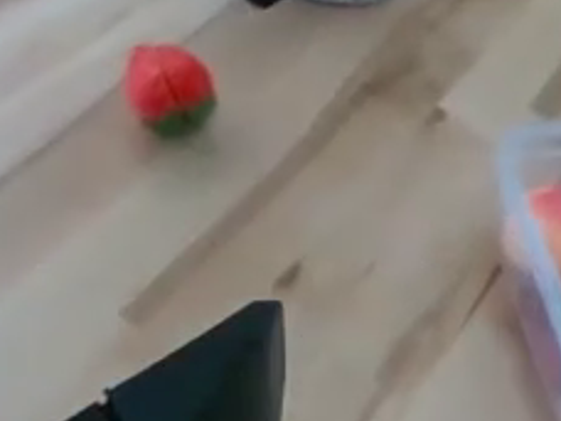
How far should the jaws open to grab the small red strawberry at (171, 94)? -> 1.7 inches.
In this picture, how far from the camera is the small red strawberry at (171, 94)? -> 15.8 inches.
